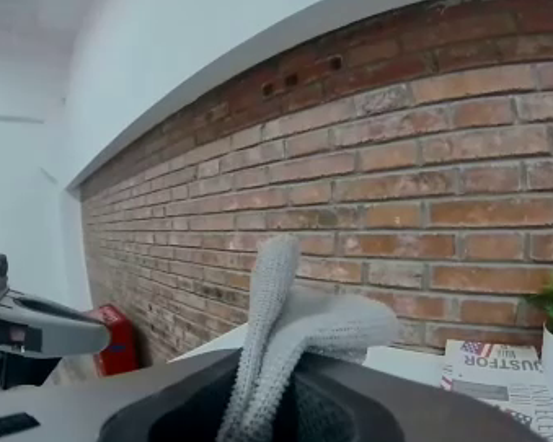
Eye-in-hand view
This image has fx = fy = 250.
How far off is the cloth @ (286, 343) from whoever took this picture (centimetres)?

~8.5 centimetres

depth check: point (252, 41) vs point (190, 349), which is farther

point (190, 349)

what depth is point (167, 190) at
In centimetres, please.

~94.8 centimetres

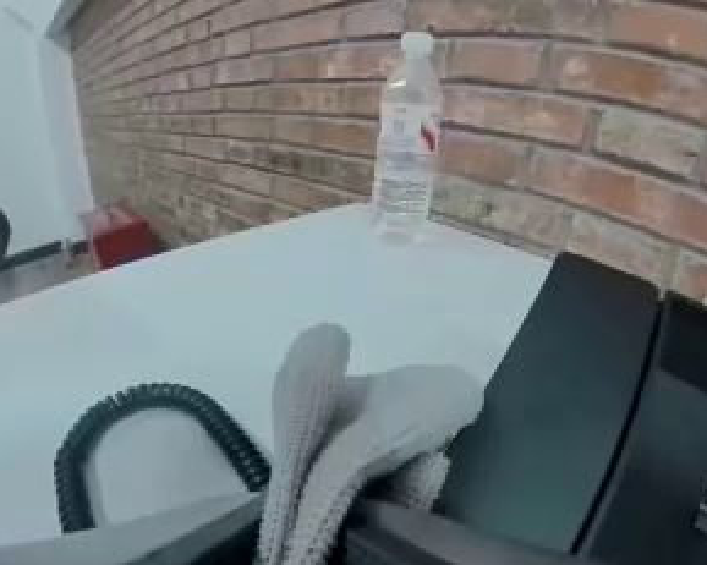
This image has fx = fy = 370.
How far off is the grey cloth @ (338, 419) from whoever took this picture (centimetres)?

~10.5 centimetres

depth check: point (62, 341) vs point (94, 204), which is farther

point (94, 204)

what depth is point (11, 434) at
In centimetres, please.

~14.3 centimetres

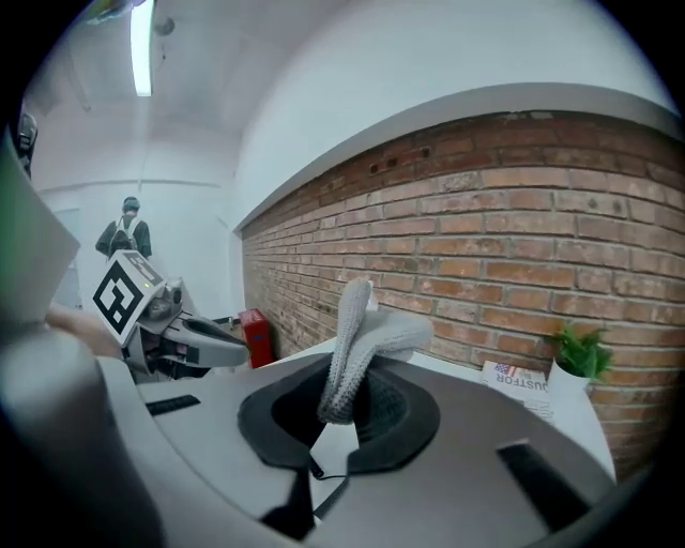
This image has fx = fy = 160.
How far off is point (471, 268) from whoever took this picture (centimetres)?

~35.5 centimetres

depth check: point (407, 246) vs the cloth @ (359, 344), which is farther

point (407, 246)

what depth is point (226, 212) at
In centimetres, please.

~205.0 centimetres

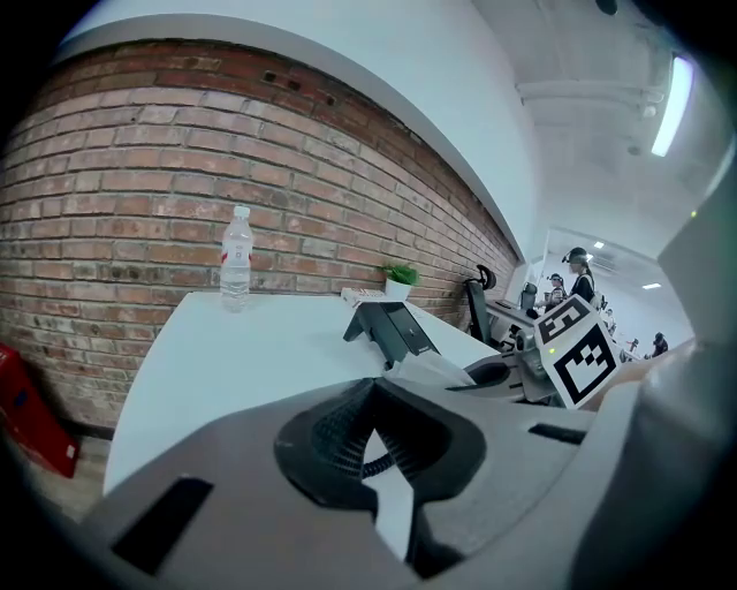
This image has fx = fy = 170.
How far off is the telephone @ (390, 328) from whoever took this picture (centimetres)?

~29.8 centimetres

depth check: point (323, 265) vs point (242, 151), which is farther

point (323, 265)

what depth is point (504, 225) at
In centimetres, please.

~112.8 centimetres

